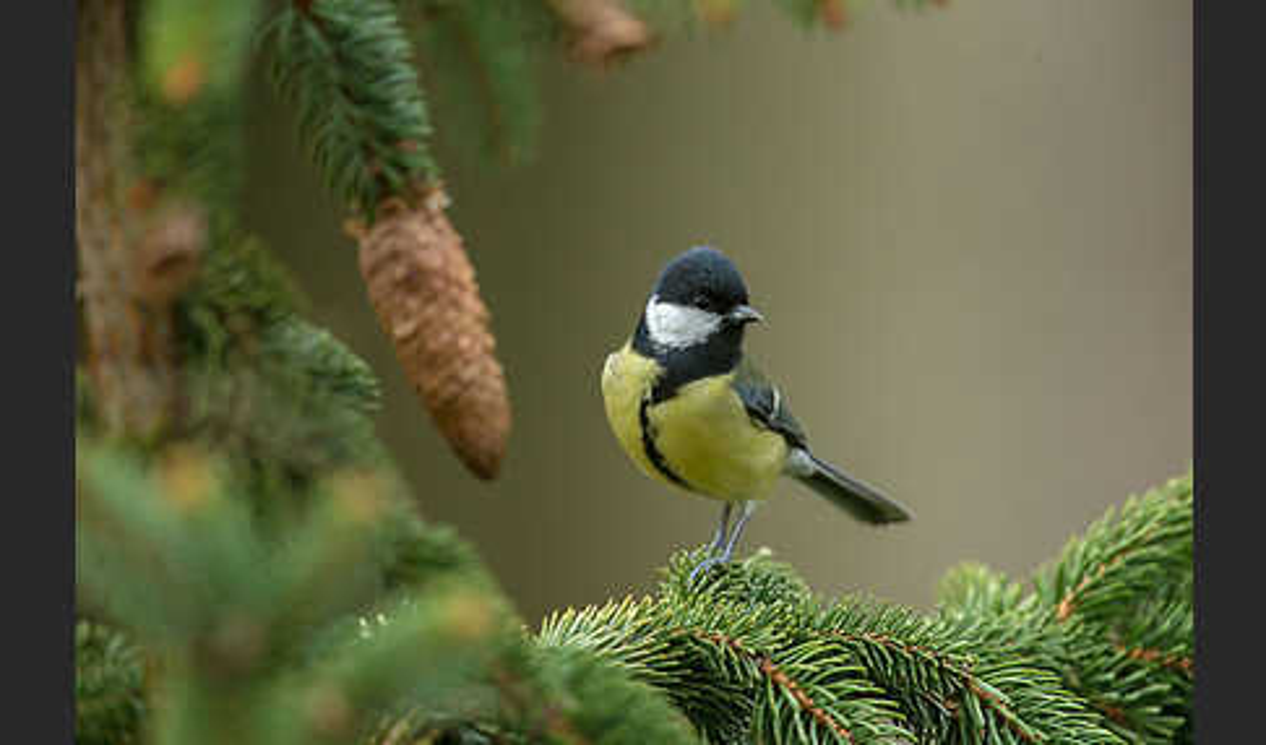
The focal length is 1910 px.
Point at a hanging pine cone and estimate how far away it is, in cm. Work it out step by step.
Pixel: (438, 324)
Edge pixels: (392, 199), (493, 475)
Span in pixels = √((493 - 392)² + (475 - 199)²) = 294 px
Physical span ≈ 10.0 cm
Distance from the camera = focal length × physical span / span in pixels = 1910 × 10.0 / 294 = 65.0 cm
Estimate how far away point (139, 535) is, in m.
0.496
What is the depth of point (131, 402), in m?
0.604
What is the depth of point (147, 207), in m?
0.608
